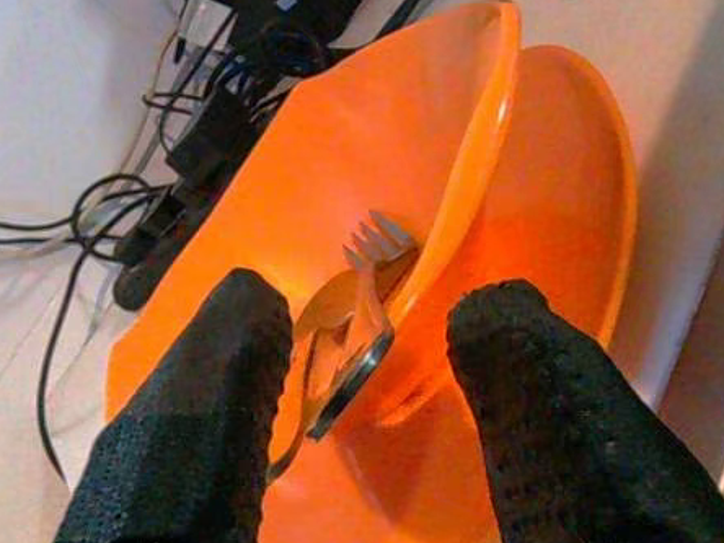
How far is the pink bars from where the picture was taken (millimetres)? Pink bars not found
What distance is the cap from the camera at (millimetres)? No cap visible
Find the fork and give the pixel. [369, 243]
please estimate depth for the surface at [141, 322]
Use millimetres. Roughly 283 mm
